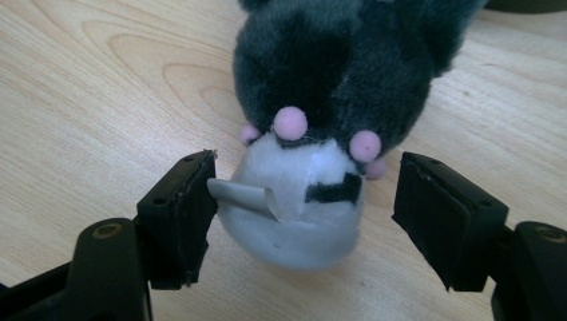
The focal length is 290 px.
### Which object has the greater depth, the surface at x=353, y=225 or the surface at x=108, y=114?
surface at x=108, y=114

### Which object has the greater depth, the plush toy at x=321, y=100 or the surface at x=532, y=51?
surface at x=532, y=51

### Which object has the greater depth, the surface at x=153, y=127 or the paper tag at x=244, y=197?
surface at x=153, y=127

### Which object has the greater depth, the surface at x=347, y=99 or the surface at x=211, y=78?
surface at x=211, y=78

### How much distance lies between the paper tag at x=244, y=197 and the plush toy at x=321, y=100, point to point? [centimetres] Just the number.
3.8

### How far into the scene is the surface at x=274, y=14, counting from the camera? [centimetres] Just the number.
8.6

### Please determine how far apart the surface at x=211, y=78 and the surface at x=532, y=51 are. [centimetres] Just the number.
14.5

